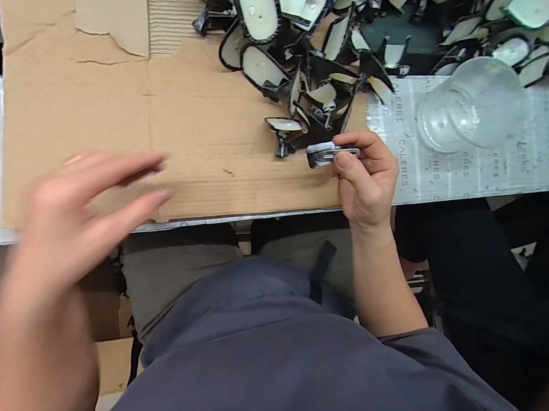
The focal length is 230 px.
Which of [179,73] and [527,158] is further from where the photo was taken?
[527,158]

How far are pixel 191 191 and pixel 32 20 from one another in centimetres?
27.5

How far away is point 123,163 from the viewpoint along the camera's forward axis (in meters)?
0.201

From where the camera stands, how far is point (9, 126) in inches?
10.68

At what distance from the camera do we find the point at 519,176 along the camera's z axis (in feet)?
1.291

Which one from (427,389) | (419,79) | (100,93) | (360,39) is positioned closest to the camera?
(427,389)

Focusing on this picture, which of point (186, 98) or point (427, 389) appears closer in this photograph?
point (427, 389)

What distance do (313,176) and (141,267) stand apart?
33.1 centimetres

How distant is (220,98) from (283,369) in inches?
12.17

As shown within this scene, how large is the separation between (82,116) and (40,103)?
0.049 meters

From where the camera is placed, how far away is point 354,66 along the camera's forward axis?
0.340 meters

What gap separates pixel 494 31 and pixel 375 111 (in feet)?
0.775

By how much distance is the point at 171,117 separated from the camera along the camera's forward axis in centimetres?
29.7

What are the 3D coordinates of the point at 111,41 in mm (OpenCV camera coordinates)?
(-204, -205, 291)

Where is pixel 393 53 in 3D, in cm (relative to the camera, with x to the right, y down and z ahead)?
(19.2, -24.5, 37.6)

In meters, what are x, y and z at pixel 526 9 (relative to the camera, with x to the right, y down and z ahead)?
(0.379, -0.296, 0.352)

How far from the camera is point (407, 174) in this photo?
35.8 centimetres

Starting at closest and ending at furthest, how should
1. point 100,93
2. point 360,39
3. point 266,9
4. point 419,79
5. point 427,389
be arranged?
point 427,389, point 266,9, point 100,93, point 360,39, point 419,79

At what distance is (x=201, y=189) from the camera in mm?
300

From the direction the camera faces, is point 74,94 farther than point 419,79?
No

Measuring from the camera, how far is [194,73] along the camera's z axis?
30.6 cm

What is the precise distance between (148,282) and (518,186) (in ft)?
2.174

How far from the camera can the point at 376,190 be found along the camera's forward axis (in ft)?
0.827
